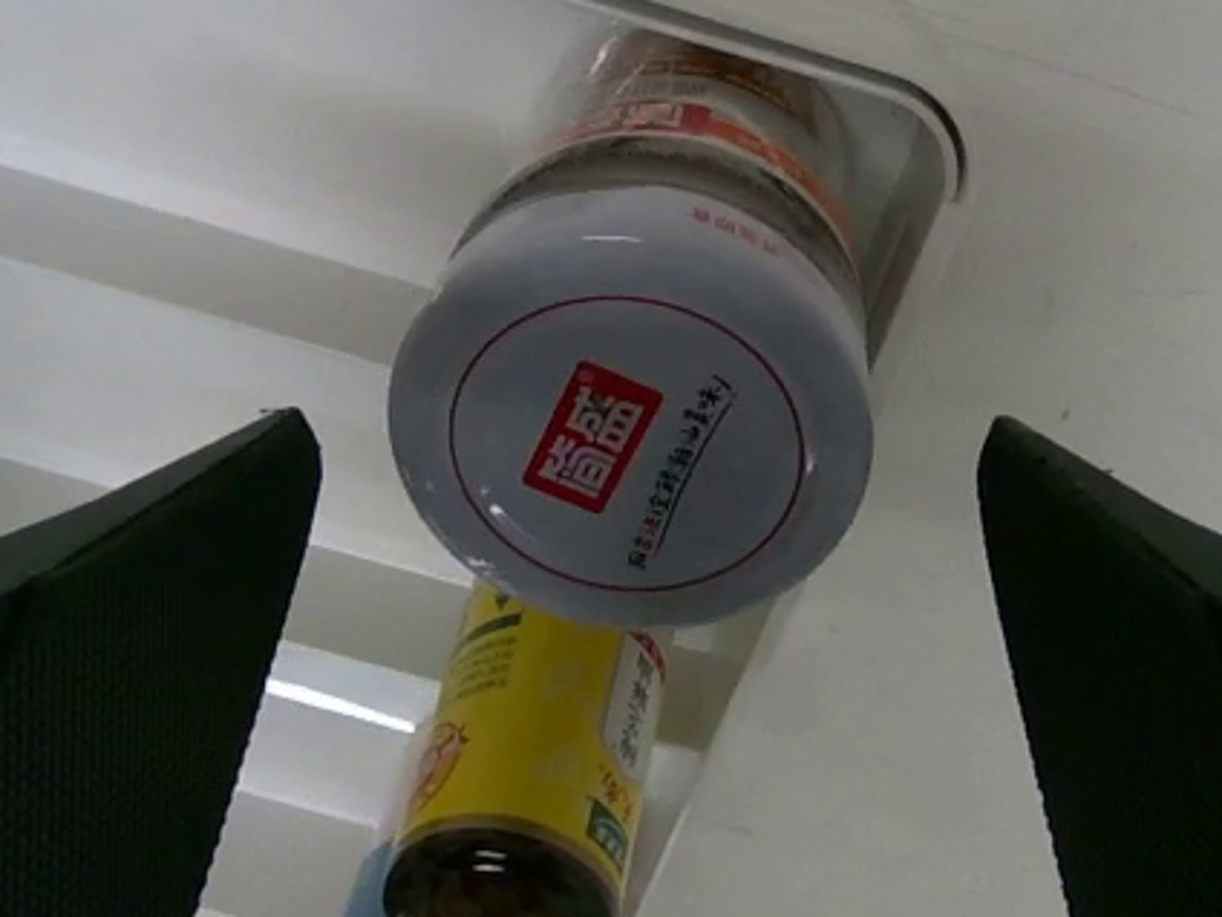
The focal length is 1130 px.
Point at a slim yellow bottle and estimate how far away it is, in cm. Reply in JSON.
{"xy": [514, 840], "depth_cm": 16.7}
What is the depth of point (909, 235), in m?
0.212
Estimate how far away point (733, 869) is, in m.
0.328
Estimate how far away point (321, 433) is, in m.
0.262
